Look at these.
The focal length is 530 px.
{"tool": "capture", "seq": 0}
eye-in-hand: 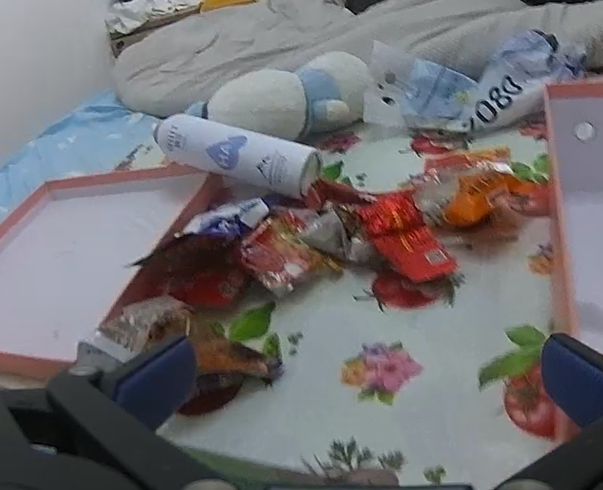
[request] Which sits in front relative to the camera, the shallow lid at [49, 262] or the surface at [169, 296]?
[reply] surface at [169, 296]
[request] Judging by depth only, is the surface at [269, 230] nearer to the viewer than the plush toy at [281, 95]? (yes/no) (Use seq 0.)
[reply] yes
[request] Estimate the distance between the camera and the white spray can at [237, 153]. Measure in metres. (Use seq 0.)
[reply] 0.60
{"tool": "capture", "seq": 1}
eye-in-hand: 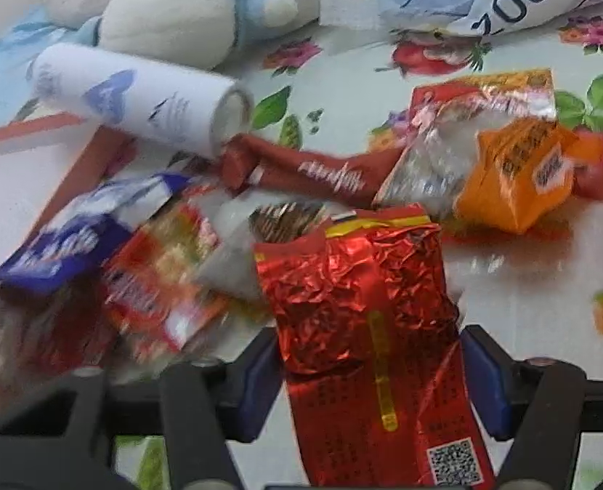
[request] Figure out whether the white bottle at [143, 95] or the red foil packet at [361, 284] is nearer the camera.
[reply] red foil packet
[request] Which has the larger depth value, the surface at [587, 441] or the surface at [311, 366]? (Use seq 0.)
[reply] surface at [311, 366]
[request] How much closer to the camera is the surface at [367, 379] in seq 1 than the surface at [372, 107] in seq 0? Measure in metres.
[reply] 0.55
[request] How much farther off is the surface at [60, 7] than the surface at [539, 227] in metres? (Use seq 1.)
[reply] 0.50
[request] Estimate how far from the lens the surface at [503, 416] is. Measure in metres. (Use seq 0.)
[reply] 0.31
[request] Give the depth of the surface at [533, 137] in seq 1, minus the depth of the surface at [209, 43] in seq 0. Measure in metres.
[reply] -0.93
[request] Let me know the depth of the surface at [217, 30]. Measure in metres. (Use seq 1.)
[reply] 0.42
